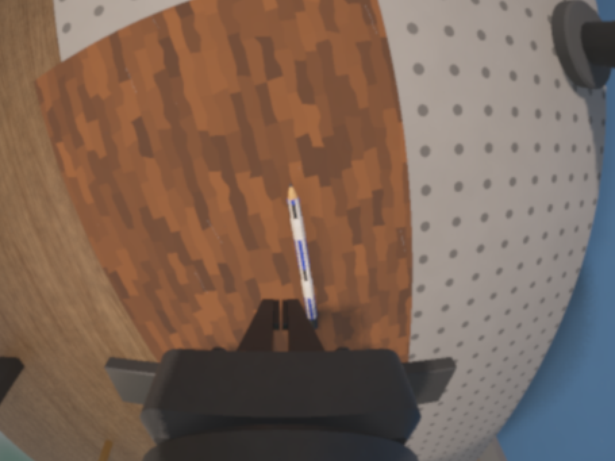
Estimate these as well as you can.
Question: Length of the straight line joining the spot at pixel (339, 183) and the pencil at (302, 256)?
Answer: As the crow flies, the spot at pixel (339, 183) to the pencil at (302, 256) is 6.2 cm.

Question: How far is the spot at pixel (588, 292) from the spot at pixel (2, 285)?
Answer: The estimated distance from the spot at pixel (2, 285) to the spot at pixel (588, 292) is 243.5 cm.

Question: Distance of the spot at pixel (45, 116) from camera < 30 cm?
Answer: Yes

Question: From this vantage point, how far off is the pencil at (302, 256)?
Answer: The z-distance from the camera to the pencil at (302, 256) is 23.2 cm.

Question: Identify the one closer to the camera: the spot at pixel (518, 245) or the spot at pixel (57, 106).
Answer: Out of the spot at pixel (518, 245) and the spot at pixel (57, 106), closest to the camera is the spot at pixel (57, 106).

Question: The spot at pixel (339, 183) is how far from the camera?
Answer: Measured from the camera, the spot at pixel (339, 183) is 22.0 cm away.

